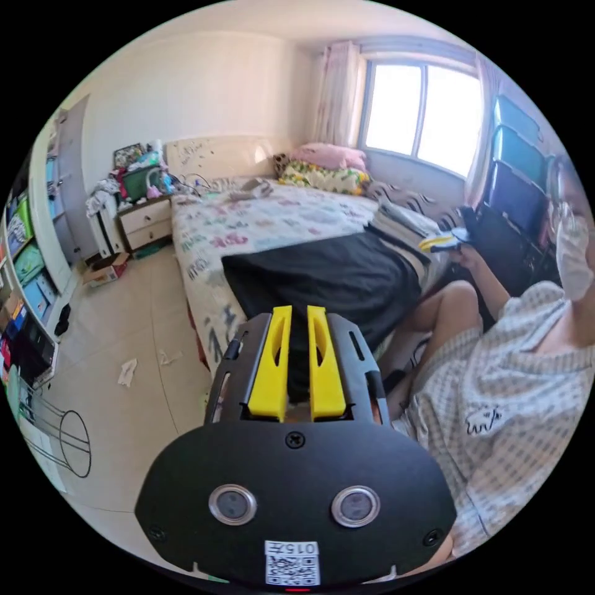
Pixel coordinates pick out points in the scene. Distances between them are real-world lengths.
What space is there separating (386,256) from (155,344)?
1.22 m

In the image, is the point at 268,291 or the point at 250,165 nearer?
the point at 268,291

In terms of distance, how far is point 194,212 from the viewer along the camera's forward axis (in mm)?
862

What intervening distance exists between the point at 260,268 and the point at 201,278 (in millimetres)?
166

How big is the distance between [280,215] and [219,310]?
2.061ft

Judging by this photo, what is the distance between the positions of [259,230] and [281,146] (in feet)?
8.61

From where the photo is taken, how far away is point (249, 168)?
202.6 centimetres

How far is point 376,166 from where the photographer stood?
1.68 m

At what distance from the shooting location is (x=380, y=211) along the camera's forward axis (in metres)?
0.69

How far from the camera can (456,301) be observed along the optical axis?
0.53 metres

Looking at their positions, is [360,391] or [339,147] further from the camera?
[339,147]

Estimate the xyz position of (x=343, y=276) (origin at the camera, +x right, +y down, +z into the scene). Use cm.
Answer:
(10.4, -6.2, 41.8)

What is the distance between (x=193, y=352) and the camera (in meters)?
0.78

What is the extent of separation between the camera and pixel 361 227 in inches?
30.73

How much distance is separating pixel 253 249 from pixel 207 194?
4.363ft

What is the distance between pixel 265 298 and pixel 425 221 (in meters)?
0.81

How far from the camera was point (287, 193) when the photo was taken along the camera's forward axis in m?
1.28

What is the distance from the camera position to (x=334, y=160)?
158.1 centimetres

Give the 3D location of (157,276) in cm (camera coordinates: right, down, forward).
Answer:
(-123.6, -21.5, 118.2)

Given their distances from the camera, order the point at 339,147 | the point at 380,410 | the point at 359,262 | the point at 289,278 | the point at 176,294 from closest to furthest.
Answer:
the point at 380,410 → the point at 289,278 → the point at 359,262 → the point at 176,294 → the point at 339,147

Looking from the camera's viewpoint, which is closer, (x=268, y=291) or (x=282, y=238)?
(x=268, y=291)

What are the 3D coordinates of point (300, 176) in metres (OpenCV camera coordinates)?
(-0.009, -1.460, 1.724)

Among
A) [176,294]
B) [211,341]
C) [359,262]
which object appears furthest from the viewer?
[176,294]
